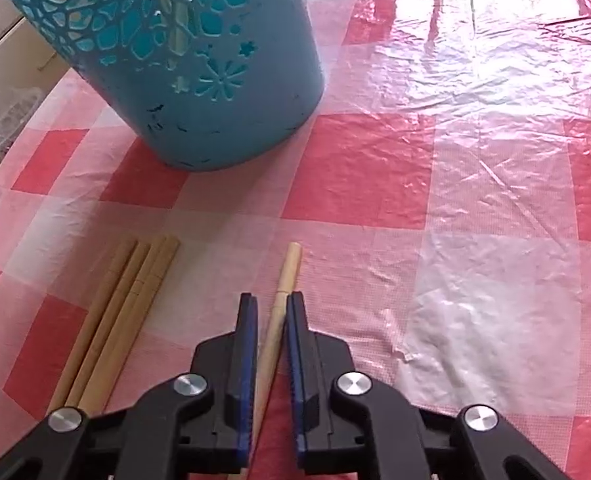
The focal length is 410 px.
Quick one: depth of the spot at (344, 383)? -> ~8.1cm
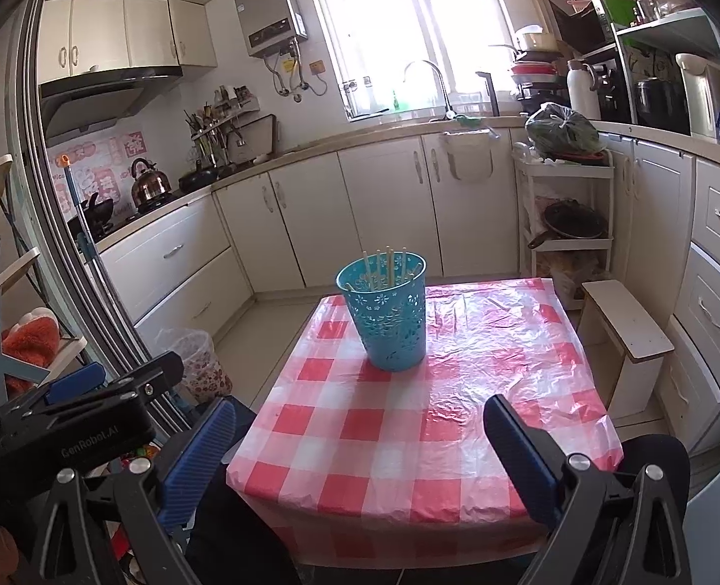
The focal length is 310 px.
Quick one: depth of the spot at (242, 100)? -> ~157.3cm
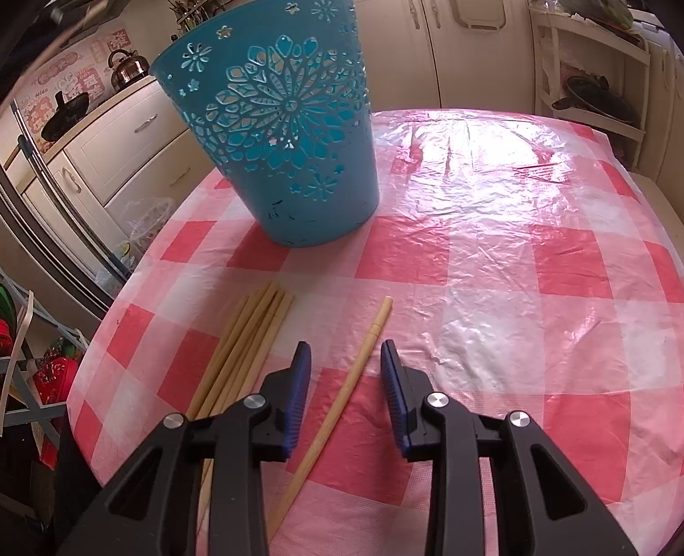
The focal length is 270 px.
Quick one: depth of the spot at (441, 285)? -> ~14.2cm
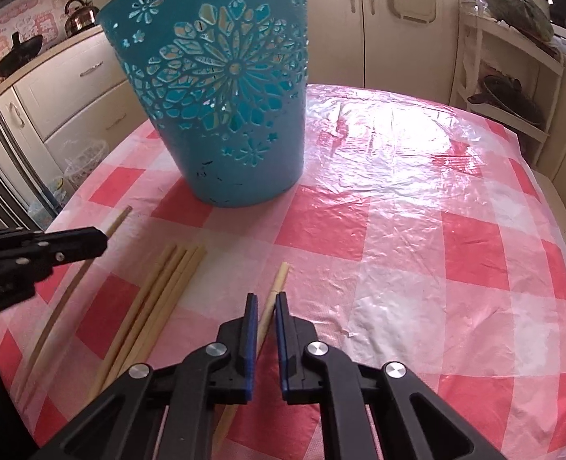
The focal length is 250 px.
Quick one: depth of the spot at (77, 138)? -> ~77.8cm
